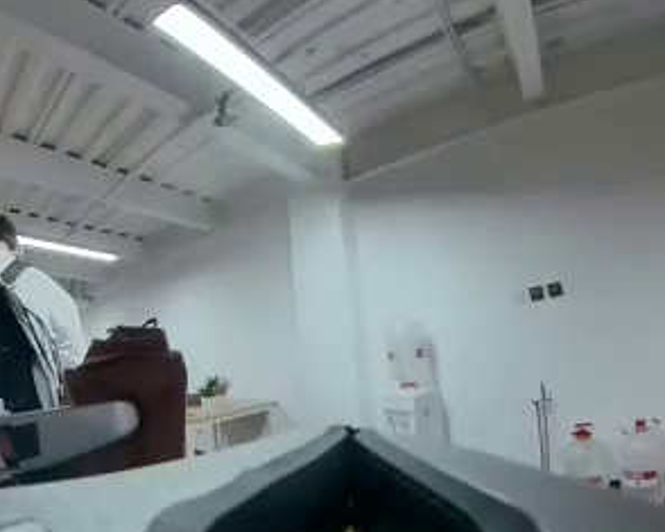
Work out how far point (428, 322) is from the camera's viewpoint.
222 cm
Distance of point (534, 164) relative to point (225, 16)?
202 cm
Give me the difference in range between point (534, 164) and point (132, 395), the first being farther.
175 cm
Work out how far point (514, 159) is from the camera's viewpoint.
201 cm
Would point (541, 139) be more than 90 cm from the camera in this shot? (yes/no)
Yes
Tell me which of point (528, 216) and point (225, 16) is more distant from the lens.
Point (528, 216)
